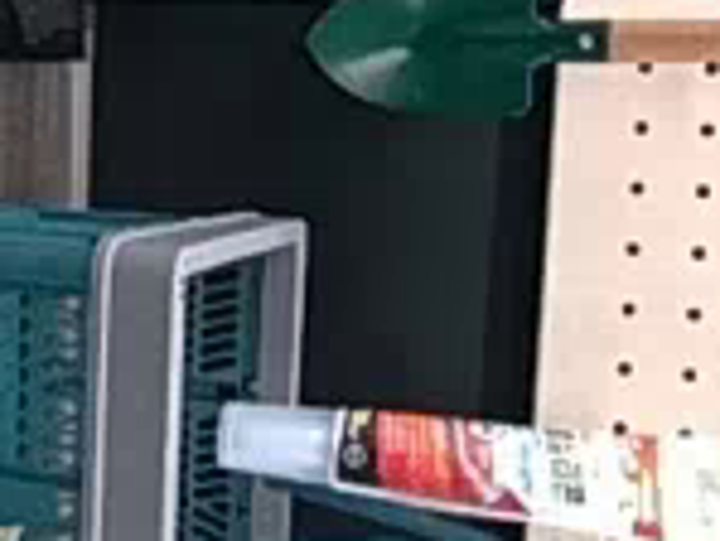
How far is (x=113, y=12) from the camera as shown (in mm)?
600

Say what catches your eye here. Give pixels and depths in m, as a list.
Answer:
- tube (519, 475): 0.447 m
- basket (41, 485): 0.350 m

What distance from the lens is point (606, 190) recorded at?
530mm

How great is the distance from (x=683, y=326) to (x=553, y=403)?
0.235 ft

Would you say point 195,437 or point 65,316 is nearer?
point 65,316

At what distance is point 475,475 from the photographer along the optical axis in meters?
0.45

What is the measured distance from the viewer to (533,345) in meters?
0.58

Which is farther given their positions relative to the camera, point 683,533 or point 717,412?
point 717,412

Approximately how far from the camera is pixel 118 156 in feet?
2.00

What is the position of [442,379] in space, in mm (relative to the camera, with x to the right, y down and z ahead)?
(42, 59, 590)

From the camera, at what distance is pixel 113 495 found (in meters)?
0.34

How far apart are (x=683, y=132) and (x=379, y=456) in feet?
0.70

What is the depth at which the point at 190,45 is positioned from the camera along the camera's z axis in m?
0.60

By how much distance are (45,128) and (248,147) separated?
4.57 inches

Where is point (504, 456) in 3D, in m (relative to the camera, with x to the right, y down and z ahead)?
(0.057, 0.076, 0.450)

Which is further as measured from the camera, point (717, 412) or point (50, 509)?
point (717, 412)

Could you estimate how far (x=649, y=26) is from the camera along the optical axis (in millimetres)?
437

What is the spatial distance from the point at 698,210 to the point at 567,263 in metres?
0.06
